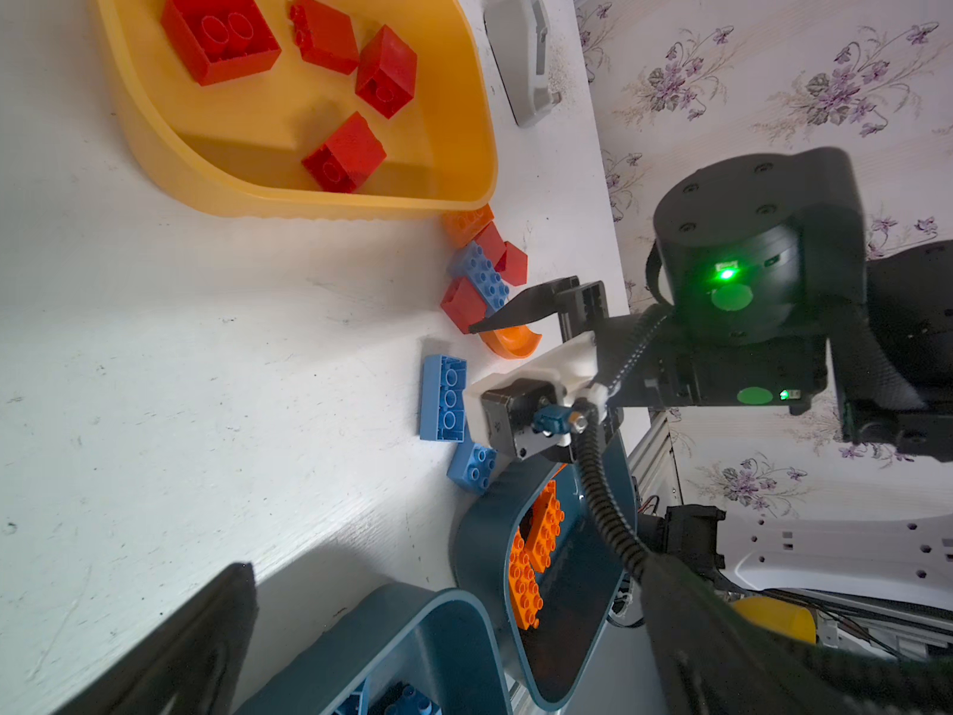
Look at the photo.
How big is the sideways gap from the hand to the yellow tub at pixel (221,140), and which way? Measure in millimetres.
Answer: It comes to 131 millimetres left.
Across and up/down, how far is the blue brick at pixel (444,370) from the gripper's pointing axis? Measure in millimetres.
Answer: Go 6 millimetres left and 70 millimetres down.
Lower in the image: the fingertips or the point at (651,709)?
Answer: In the image, the point at (651,709) appears lower than the fingertips.
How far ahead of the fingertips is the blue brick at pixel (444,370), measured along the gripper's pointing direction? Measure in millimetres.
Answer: Something like 224 millimetres.
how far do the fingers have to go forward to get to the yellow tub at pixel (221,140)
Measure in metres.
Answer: 0.197 metres more.
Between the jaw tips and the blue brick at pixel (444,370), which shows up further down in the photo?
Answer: The jaw tips are further down in the photo.
